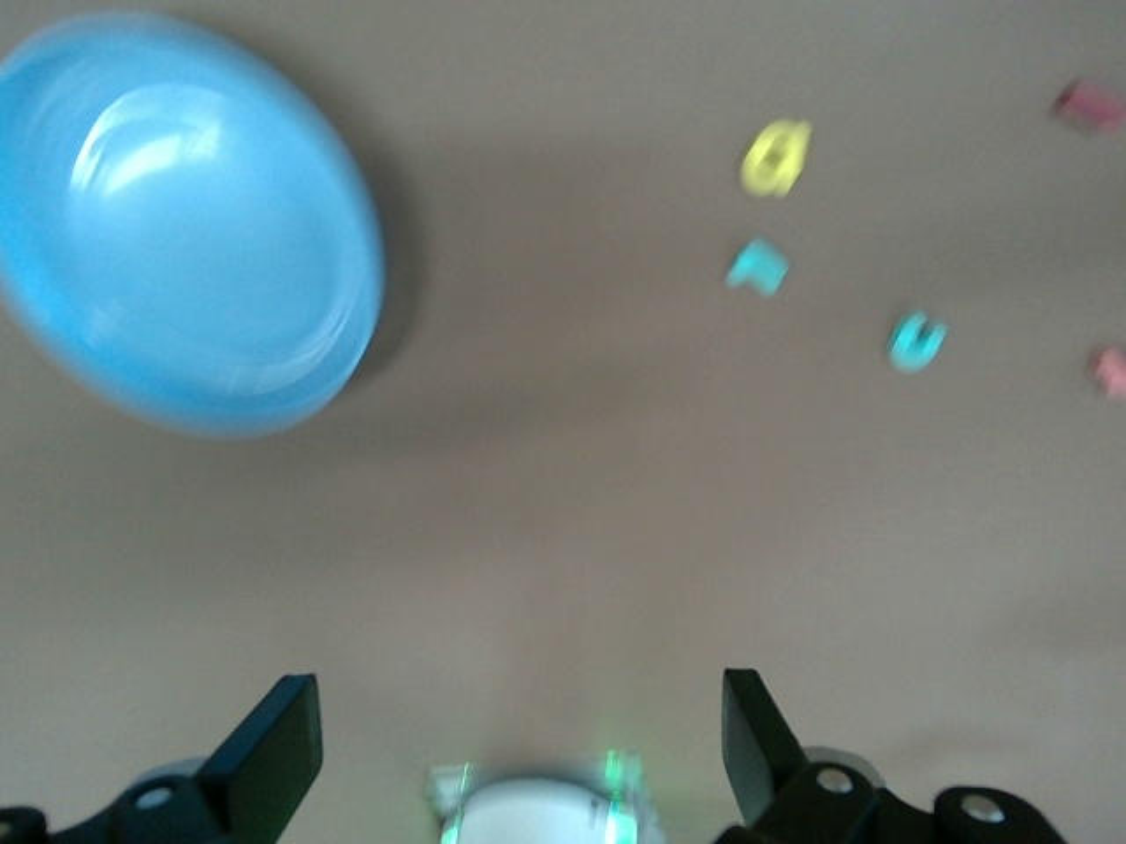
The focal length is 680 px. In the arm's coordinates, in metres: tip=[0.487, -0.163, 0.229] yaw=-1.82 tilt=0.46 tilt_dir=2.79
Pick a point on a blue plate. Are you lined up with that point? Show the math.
Blue plate: pixel (194, 247)
Going straight down, the gripper lands at: (570, 314)
Gap right in the picture ≈ -0.197 m
Gap up in the picture ≈ 0.040 m
Picture right, in the arm's axes = (cos(yaw), sin(yaw)) = (cos(-1.82), sin(-1.82)) = (-0.247, -0.969)
Picture up, in the arm's axes = (-sin(yaw), cos(yaw)) = (0.969, -0.247)
Move = gap right * picture right + gap up * picture up = -0.197 * (-0.247, -0.969) + 0.040 * (0.969, -0.247) = (0.087, 0.181) m
New position = tip + move = (0.487, -0.163) + (0.087, 0.181) = (0.574, 0.018) m
Length of the move = sqrt(0.087^2 + 0.181^2) = 0.201 m
Lined up (within 0.02 m)? 0.201 >= 0.02, so no
